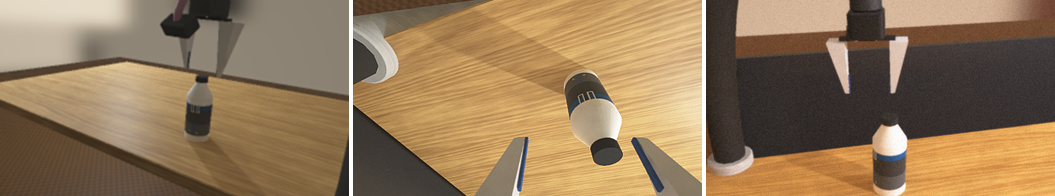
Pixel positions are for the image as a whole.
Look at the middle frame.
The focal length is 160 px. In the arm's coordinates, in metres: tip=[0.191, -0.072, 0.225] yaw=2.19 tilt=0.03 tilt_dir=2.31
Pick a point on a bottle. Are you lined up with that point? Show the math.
Bottle: pixel (593, 116)
Where the gripper would land: (561, 57)
Error right in the image: about 0.028 m
Error up in the image: about -0.028 m
Image right, in the arm's axes = (cos(yaw), sin(yaw)) = (cos(2.19), sin(2.19)) = (-0.580, 0.814)
Image up, in the arm's axes = (-sin(yaw), cos(yaw)) = (-0.814, -0.580)
Move = error right * image right + error up * image up = 0.028 * (-0.580, 0.814) + (-0.028) * (-0.814, -0.580) = (0.007, 0.039) m
Goal = tip + move = (0.191, -0.072) + (0.007, 0.039) = (0.198, -0.033) m
Distance to move = sqrt(0.007^2 + 0.039^2) = 0.040 m
Lined up (within 0.02 m)? 0.040 >= 0.02, so no
